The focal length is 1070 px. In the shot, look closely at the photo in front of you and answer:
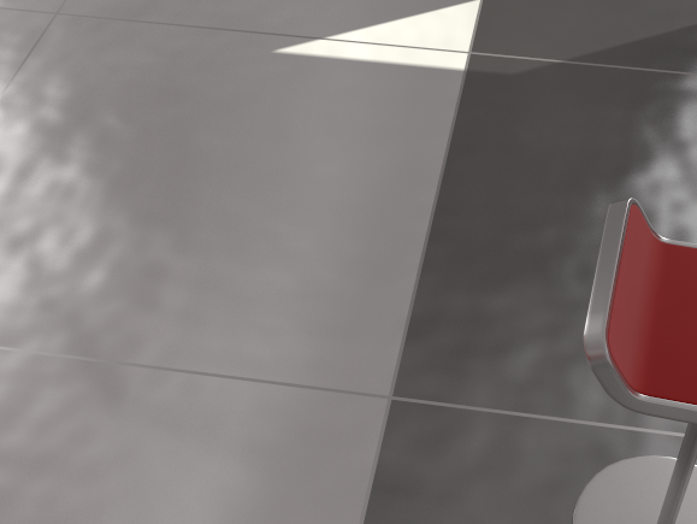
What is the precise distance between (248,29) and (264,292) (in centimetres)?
127

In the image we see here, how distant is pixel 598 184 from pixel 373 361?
3.13ft

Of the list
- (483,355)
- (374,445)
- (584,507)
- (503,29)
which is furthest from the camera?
(503,29)

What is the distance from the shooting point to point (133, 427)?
271 centimetres

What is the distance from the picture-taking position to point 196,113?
3.56 metres

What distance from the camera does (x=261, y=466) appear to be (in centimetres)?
260

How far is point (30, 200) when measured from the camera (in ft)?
10.9

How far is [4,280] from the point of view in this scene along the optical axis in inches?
122

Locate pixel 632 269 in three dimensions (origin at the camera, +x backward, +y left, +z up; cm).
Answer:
(-189, -51, -1)

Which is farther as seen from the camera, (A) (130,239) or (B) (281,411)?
(A) (130,239)

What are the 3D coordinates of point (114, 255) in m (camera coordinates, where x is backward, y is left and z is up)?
(-3.13, 0.66, 0.01)

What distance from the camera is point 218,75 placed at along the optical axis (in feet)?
12.1

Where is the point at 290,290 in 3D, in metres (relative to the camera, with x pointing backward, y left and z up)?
(-2.99, 0.16, -0.08)

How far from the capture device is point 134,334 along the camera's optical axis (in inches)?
115

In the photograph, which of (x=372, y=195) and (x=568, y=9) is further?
(x=568, y=9)

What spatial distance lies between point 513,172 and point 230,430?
122cm

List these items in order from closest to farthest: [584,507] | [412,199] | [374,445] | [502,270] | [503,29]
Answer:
[584,507], [374,445], [502,270], [412,199], [503,29]

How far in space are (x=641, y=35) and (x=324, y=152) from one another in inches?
49.0

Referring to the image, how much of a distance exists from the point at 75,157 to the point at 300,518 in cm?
152

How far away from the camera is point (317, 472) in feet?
8.45

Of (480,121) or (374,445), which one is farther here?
(480,121)

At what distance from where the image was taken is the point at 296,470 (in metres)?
2.59

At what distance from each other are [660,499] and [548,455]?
29cm
